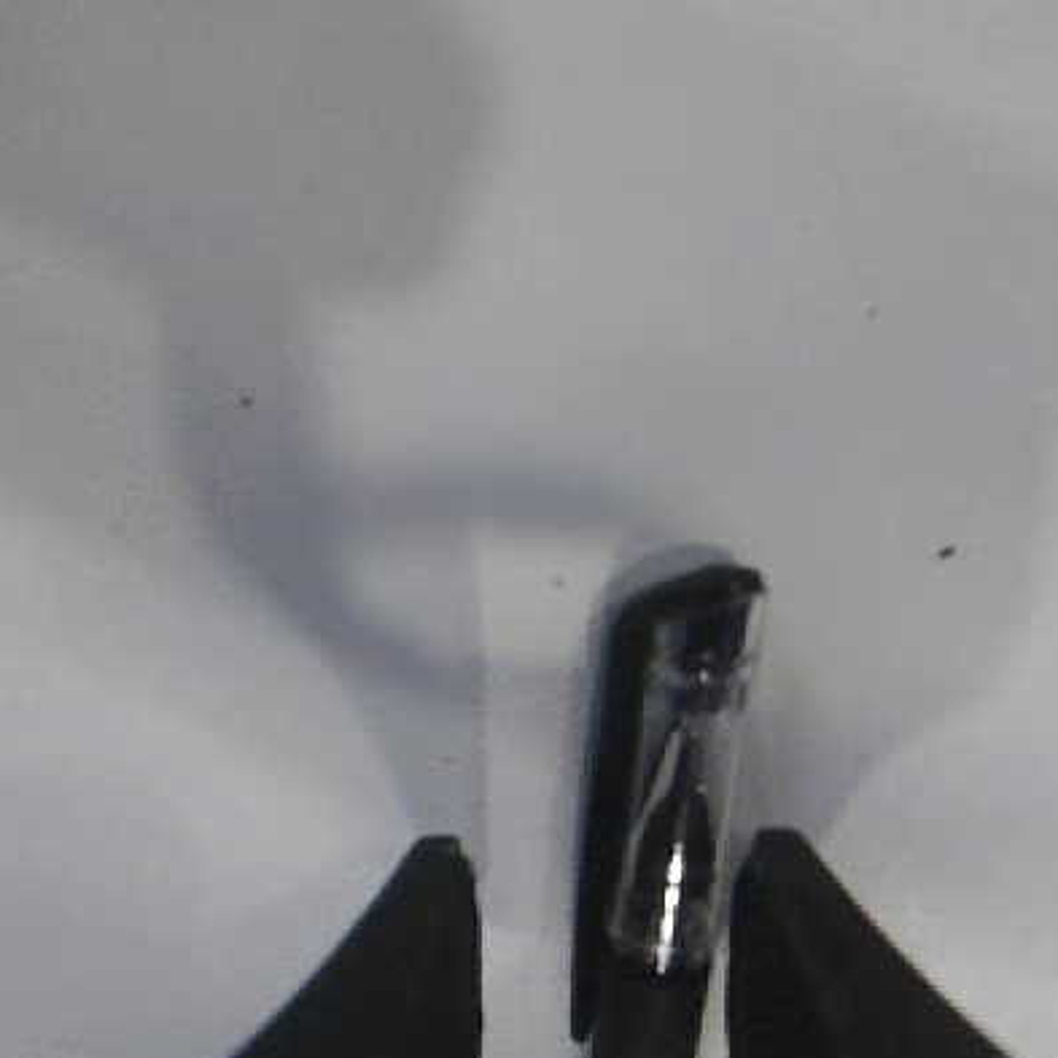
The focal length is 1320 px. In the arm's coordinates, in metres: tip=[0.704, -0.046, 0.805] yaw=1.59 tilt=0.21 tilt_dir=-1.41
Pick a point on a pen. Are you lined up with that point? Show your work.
Pen: at (671, 862)
Going straight down, the gripper lands at: (593, 870)
Offset right in the picture ~ 0.007 m
Offset up in the picture ~ 0.003 m
Picture right, in the arm's axes = (cos(yaw), sin(yaw)) = (cos(1.59), sin(1.59)) = (-0.019, 1.000)
Picture up, in the arm's axes = (-sin(yaw), cos(yaw)) = (-1.000, -0.019)
Move = offset right * picture right + offset up * picture up = 0.007 * (-0.019, 1.000) + 0.003 * (-1.000, -0.019) = (-0.003, 0.007) m
Goal = tip + move = (0.704, -0.046) + (-0.003, 0.007) = (0.701, -0.039) m
Distance to move = sqrt((-0.003)**2 + 0.007**2) = 0.008 m
Lined up (within 0.02 m)? 0.008 < 0.02, so yes
